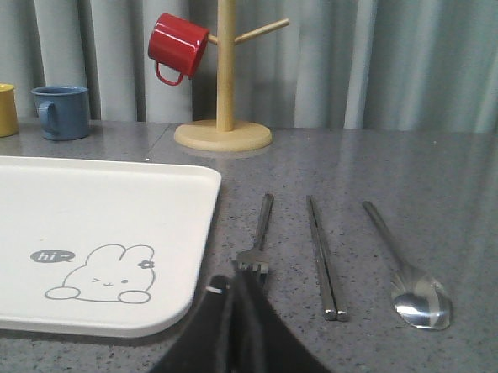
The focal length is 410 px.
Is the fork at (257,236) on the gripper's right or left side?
Horizontally, the fork at (257,236) is offset from the gripper to the right.

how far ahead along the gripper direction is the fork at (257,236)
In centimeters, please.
The fingertips would come level with the fork at (257,236) after a forward move of 20.6 centimeters.

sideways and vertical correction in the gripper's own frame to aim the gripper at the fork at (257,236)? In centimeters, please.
Aligning the claw with the fork at (257,236) in the gripper's own frame takes 2.1 centimeters to the right and 8.2 centimeters down.

